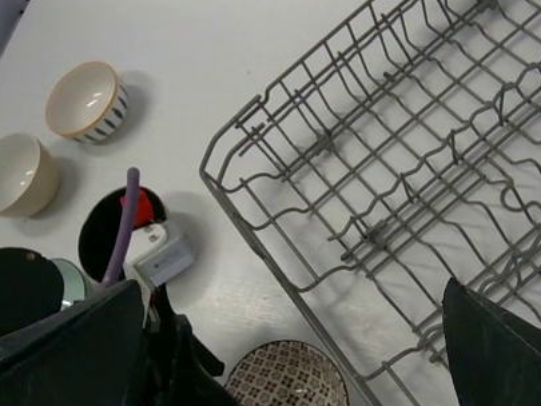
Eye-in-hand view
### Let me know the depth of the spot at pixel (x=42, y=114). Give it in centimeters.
81.2

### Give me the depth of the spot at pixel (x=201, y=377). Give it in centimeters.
39.1

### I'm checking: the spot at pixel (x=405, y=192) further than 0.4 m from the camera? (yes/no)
yes

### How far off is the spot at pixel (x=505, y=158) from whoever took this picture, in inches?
19.3

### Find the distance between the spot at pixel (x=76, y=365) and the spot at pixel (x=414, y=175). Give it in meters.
0.459

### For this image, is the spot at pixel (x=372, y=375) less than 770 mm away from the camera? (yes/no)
yes

